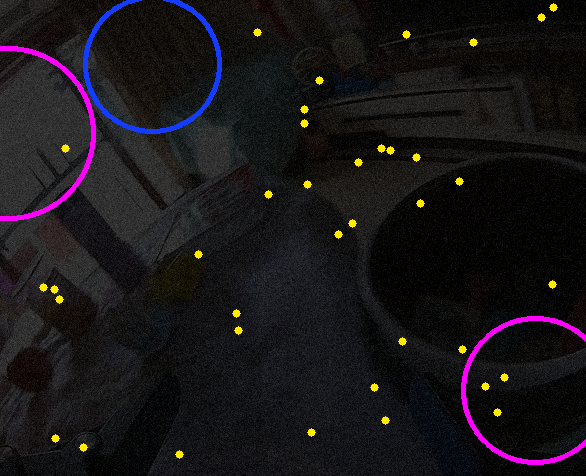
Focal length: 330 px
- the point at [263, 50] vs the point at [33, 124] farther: point at [33, 124]
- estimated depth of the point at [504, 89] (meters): 0.880
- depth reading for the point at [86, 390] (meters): 0.304
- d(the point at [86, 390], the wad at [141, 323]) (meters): 0.146
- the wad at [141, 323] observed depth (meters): 0.279
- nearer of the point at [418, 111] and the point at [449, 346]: point at [449, 346]
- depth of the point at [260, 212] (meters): 0.397
